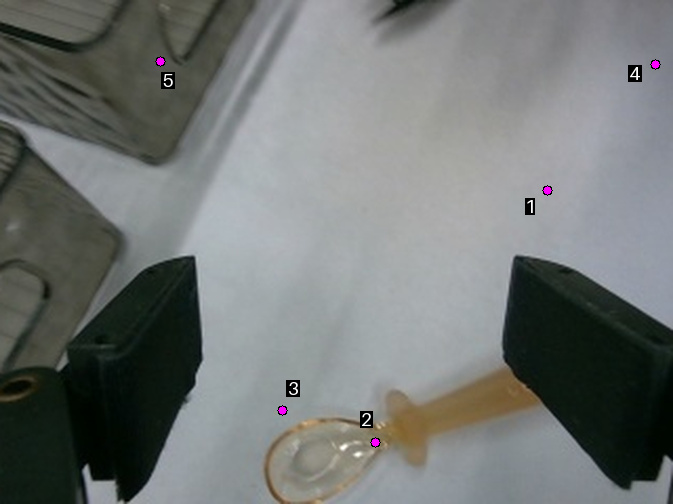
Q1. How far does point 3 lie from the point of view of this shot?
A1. roughly 17.8 cm

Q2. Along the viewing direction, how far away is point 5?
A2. roughly 18.1 cm

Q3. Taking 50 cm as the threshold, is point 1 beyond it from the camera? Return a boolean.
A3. false

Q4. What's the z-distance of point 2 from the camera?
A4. roughly 17.4 cm

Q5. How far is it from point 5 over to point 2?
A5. roughly 17.2 cm

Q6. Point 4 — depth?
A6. roughly 23.7 cm

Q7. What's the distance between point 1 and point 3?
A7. roughly 15.2 cm

